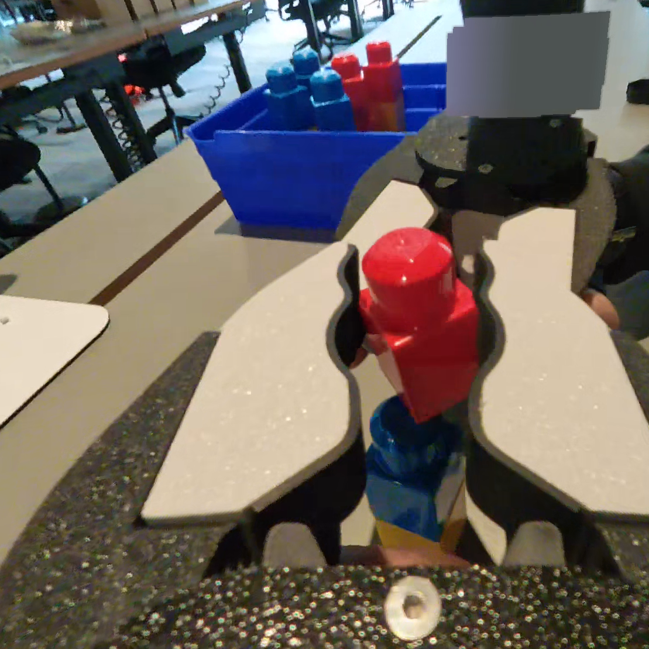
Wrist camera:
Q: camera to the surface at [69, 343] distance pls
A: Approximately 41.2 cm
Q: Need the closer of the surface at [182, 79] and the surface at [171, 586] to the camera.
A: The surface at [171, 586]
Q: Looking at this photo, what's the depth of the surface at [52, 376]?
A: Approximately 38.5 cm
Q: Find the distance between the surface at [606, 212] and the camera.
A: Approximately 15.0 cm
Q: Please give distance of the surface at [341, 455] from the surface at [69, 343].
A: Approximately 38.9 cm
Q: Tell me how far it is between the surface at [606, 212] and the surface at [171, 586].
A: Approximately 16.3 cm
